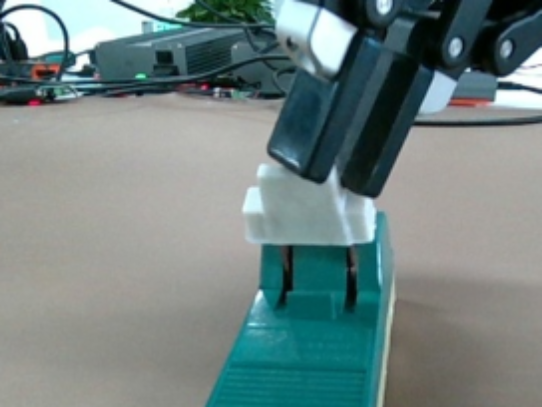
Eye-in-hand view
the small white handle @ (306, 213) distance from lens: 7 in
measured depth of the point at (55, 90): 28 in
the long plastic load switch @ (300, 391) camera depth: 6 in
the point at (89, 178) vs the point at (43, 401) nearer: the point at (43, 401)
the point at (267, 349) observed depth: 7 in
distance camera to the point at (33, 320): 10 in
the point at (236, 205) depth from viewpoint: 15 in
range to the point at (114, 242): 13 in
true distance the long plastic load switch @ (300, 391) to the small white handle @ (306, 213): 2 in
